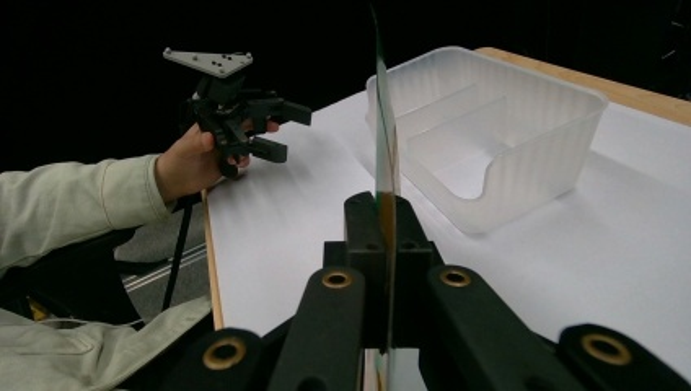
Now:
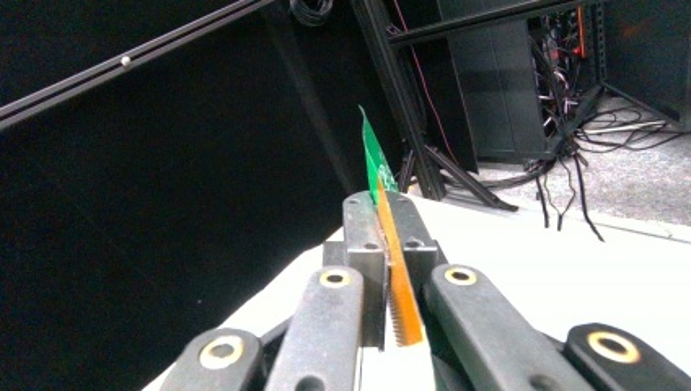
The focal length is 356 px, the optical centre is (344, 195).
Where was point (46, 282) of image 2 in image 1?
[179, 75]
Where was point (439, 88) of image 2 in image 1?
out of view
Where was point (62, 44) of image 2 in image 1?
out of view
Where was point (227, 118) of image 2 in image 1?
out of view
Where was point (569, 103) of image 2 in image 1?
out of view
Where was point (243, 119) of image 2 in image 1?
out of view
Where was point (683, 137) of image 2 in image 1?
out of view
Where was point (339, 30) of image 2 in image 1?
out of view
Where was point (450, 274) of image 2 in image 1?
on the gripper
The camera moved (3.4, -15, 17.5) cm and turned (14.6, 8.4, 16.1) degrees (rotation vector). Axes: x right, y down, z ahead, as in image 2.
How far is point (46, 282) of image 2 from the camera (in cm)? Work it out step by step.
Same point in image 1: (179, 75)
Lens distortion: small
With the camera's turn undone = (179, 75) rotated by (-14.6, -8.4, -16.1) degrees = (102, 222)
Disparity in y = 222 − 282 = -60 px
Pixels from centre = 222 − 195 = 27 px
Depth = (focal length × move down − pixels from centre × move ahead) ÷ disparity = (356 × (-15) − 27 × 17.5) ÷ (-60) = (-5340 − 472.5) ÷ (-60) = -5812.5 ÷ (-60) = 96.9 cm
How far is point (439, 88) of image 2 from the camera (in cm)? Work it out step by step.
Same point in image 1: out of view, so can't triangulate
Depth by eye ≈ 146.0 cm
